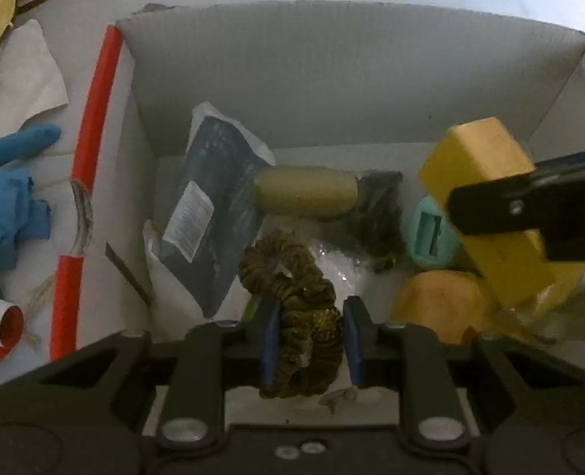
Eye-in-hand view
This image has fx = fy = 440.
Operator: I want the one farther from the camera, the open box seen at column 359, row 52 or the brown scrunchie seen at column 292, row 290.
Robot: the open box
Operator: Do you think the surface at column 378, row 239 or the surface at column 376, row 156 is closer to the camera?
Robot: the surface at column 378, row 239
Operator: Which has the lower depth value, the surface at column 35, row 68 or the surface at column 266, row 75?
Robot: the surface at column 266, row 75
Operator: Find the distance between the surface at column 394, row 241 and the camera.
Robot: 0.221m
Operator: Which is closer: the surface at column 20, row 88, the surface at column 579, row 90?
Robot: the surface at column 579, row 90
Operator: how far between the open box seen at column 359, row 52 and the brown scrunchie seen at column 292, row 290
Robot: 0.133m
